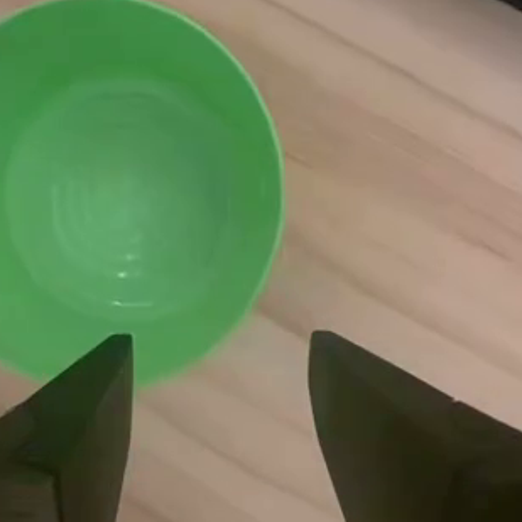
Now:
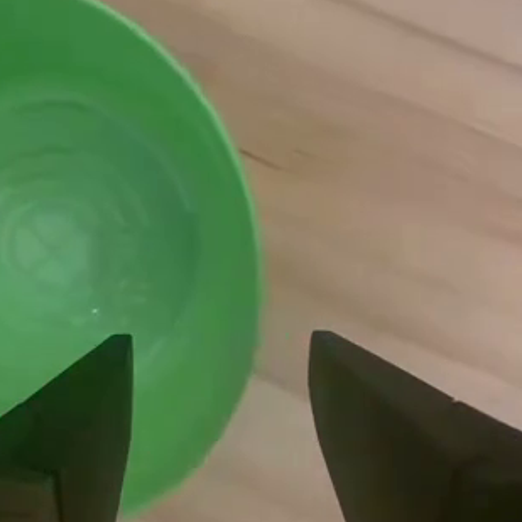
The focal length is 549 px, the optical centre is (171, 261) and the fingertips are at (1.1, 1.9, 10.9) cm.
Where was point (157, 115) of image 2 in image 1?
[215, 113]
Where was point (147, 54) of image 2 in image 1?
[230, 72]
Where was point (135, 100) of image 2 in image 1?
[201, 100]
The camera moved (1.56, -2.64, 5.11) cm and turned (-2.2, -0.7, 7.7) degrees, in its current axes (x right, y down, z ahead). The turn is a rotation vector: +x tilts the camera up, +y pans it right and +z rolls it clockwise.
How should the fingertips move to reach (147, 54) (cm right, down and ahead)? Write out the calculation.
Same point in image 1: (230, 72)
Lens distortion: small
With the camera's turn undone = (230, 72) rotated by (2.2, 0.7, -7.7) degrees = (210, 41)
Shift in x = 210 - 147 = 63 px
Pixels from centre = 210 - 171 = 39 px
Depth = (focal length * move right - pixels from centre * move ahead) / shift = (549 * 1.56 - 39 * 5.11) / 63 = (856.44 - 199.29) / 63 = 657.15 / 63 = 10.4 cm
Right of the camera = (x - centre x) * depth / focal length = (147 - 171) * 10.4 / 549 = -0.5 cm
Down from the camera = (y - centre y) * depth / focal length = (54 - 261) * 10.4 / 549 = -3.9 cm
Offset = (right, down, depth) - fingertips = (-0.5, -3.9, 10.4) - (1.1, 1.9, 10.9) = (-1.6, -5.8, -0.5) cm
Between the fingers? no
